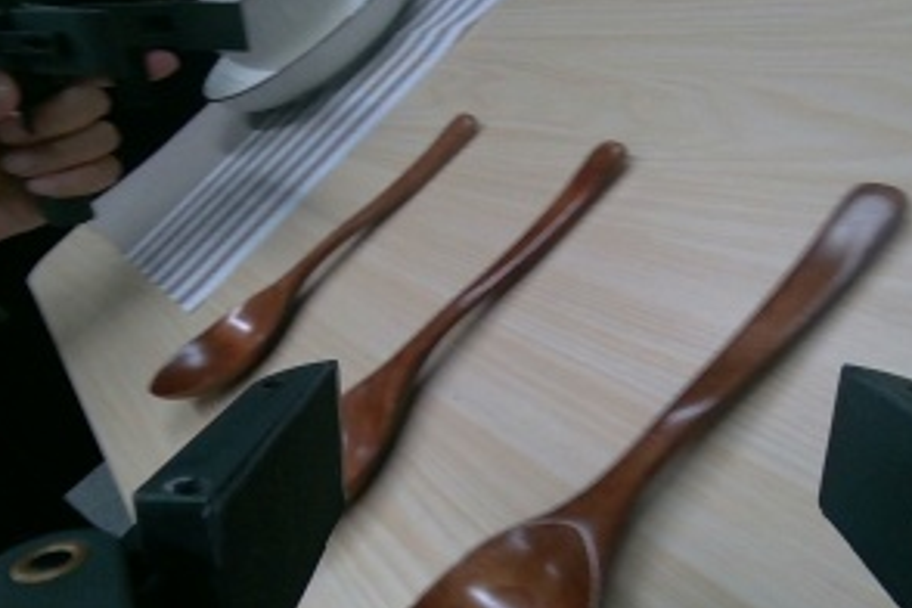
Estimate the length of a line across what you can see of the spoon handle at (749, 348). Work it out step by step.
Actual size ≈ 11.5 cm
Opposite edges: (587, 526), (895, 189)
Size in the image = √((895 - 587)² + (526 - 189)²) = 457 px
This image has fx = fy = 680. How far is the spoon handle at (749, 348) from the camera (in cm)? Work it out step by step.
Depth = focal length · actual size / size in the image = 680 · 11.5 / 457 = 17.1 cm
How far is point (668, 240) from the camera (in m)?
0.208
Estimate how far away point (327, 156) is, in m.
0.386
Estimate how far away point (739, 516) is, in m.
0.146
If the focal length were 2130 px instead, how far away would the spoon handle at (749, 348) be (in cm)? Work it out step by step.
Depth = focal length · actual size / size in the image = 2130 · 11.5 / 457 = 53.6 cm
